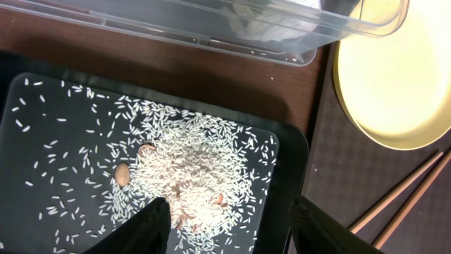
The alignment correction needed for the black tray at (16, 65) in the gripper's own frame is 6.5 in left and 1.5 in up.
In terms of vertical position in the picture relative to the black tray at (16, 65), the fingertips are further down.
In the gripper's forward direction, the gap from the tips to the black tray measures 4.3 in.
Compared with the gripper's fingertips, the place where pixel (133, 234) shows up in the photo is lower.
